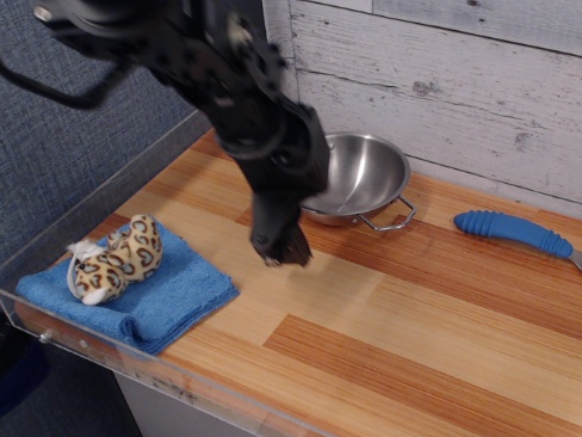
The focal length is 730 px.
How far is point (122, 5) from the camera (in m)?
0.251
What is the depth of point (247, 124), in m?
0.374
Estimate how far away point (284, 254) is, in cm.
44.6
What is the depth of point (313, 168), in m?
0.404
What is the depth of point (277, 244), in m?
0.432
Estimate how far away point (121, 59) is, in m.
0.302
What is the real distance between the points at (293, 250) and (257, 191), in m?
0.041
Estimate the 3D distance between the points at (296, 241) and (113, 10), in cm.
20.0
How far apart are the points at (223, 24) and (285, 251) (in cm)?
15.9
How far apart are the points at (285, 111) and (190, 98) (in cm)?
5.3
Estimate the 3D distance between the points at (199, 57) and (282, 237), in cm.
14.6
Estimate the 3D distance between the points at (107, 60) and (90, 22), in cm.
5.2
